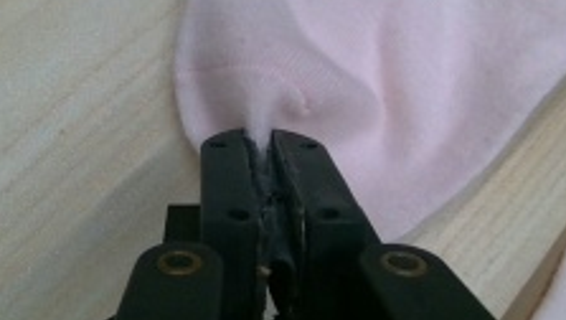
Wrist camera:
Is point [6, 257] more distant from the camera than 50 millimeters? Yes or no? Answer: Yes
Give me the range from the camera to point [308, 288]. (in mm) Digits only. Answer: 77
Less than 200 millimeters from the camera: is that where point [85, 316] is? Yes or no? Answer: Yes
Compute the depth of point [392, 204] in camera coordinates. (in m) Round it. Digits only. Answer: 0.11
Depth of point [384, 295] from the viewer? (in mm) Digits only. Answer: 67
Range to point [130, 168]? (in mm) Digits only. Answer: 114
